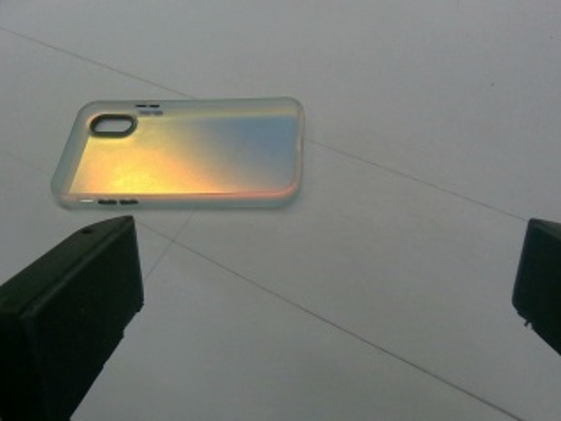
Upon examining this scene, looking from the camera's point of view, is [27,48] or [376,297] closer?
[376,297]

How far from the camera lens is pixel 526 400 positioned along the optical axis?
0.157 meters

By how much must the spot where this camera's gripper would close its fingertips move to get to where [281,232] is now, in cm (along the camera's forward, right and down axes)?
(9.5, -1.1, 0.5)

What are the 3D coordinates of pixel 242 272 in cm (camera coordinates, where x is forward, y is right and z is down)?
(19.9, -1.9, 3.2)

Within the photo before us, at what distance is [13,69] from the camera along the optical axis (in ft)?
0.983

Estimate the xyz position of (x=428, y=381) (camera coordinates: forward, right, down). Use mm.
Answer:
(165, 65, 75)

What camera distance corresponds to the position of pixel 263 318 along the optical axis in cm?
18.6

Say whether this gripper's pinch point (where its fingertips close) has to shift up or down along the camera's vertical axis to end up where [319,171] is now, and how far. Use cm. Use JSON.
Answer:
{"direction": "up", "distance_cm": 3.0}

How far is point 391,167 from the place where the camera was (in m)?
0.219

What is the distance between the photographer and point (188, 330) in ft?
0.616

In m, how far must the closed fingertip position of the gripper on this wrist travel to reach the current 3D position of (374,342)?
0.089

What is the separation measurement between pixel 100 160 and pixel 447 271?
0.703 ft

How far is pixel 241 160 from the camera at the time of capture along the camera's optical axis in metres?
0.233

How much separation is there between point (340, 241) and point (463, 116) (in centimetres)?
11.3

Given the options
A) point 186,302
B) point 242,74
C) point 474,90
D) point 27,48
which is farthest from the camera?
point 27,48

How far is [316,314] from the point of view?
18.4 centimetres

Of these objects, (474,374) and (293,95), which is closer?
(474,374)

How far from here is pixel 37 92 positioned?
0.284 metres

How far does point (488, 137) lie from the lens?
221 mm

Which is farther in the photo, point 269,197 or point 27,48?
point 27,48

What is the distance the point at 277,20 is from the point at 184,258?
7.88 inches

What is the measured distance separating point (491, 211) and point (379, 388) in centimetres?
10.9

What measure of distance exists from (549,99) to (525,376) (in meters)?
0.168

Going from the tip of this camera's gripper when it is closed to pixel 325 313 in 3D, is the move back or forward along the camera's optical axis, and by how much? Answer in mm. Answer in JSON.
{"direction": "forward", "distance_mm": 72}

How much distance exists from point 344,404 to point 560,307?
0.367ft

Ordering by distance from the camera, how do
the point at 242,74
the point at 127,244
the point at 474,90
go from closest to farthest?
the point at 127,244
the point at 474,90
the point at 242,74

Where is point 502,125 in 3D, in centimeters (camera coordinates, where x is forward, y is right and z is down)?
(22.4, 13.3, -5.1)
